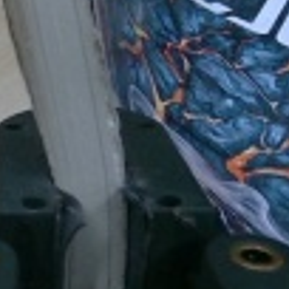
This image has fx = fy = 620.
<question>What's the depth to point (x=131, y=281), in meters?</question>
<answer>0.082 m.</answer>
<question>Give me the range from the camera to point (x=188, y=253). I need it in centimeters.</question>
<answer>7.8 cm.</answer>
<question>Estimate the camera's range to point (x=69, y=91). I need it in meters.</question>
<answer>0.081 m.</answer>
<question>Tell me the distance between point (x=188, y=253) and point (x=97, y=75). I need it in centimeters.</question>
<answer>2.5 cm.</answer>
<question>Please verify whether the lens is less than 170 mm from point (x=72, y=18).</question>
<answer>Yes.</answer>
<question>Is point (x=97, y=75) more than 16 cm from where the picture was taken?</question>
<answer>No.</answer>
